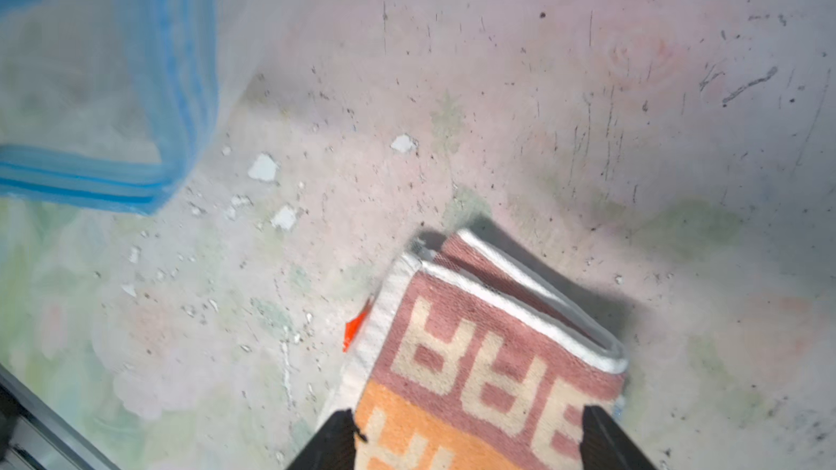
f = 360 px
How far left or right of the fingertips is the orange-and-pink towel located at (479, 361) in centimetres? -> 1.1 cm right
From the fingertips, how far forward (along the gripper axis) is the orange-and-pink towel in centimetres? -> 8.3 cm
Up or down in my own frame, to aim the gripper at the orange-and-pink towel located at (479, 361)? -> down
